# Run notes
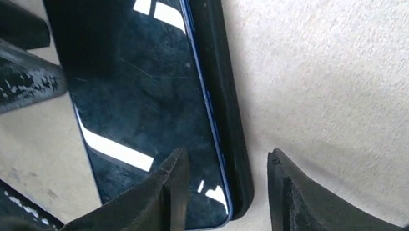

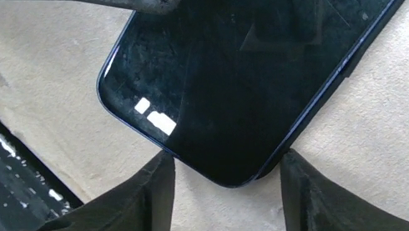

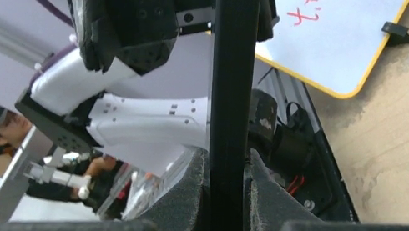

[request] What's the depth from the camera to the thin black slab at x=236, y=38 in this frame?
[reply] 3.7 inches or so.
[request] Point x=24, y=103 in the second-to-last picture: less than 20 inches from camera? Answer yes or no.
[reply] yes
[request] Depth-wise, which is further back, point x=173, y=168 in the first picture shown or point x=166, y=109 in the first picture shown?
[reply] Point x=166, y=109 in the first picture shown is deeper.
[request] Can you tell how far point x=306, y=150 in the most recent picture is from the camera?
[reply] Its depth is about 19.4 inches.
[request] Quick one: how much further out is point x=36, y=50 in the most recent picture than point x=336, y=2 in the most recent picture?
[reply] Roughly 10.4 inches farther from the camera.
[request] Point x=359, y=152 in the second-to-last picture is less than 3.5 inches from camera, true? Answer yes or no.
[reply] no
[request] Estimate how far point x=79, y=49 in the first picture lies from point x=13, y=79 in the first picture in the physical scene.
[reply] I'd say 1.5 inches.
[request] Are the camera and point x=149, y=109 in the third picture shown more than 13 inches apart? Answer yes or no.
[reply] yes
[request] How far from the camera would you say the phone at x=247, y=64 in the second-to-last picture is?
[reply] Depth: 5.4 inches.
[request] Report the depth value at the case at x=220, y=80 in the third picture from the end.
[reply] Depth: 6.4 inches.
